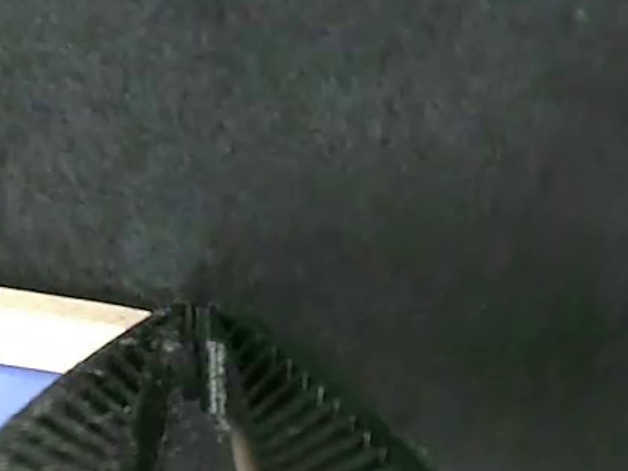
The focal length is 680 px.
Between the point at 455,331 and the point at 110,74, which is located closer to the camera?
the point at 110,74

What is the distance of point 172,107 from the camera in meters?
0.11

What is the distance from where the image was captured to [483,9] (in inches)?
4.49

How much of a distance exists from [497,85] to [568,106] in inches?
0.50

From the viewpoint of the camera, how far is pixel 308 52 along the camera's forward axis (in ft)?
0.37

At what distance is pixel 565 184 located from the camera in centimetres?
12.5

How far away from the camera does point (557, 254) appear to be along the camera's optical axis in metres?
0.13

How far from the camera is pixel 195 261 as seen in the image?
4.71 inches

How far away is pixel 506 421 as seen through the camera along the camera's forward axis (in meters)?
0.14

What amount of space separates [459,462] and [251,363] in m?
0.05

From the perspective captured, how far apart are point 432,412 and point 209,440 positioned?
4.3 cm

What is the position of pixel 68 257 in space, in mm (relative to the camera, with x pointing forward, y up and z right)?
(116, -4, -43)

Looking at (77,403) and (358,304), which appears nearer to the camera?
(77,403)

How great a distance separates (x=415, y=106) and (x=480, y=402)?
0.06 metres

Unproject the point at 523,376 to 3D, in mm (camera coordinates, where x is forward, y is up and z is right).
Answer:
(135, -27, 39)

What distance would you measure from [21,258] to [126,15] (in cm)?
4.5

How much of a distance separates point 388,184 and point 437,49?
0.02m

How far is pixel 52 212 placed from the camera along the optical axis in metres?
0.11

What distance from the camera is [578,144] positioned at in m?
0.12

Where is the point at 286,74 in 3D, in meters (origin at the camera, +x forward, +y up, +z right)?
(0.112, 0.026, -0.005)

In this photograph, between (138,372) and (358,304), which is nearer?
(138,372)
